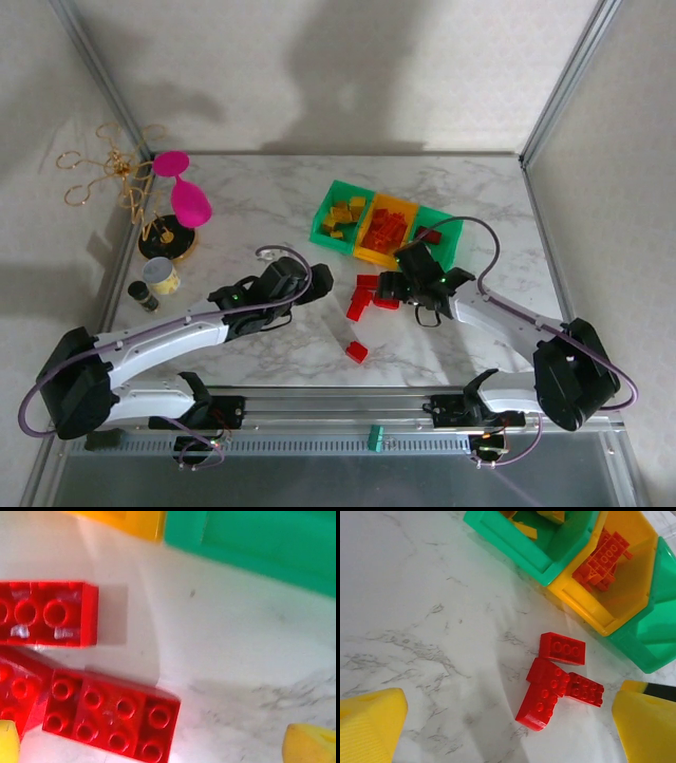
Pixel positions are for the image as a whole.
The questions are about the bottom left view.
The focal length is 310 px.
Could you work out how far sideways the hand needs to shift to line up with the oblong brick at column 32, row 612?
5.9 cm left
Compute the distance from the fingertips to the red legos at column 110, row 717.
5.2 cm
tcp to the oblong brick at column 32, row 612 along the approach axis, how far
7.0 cm
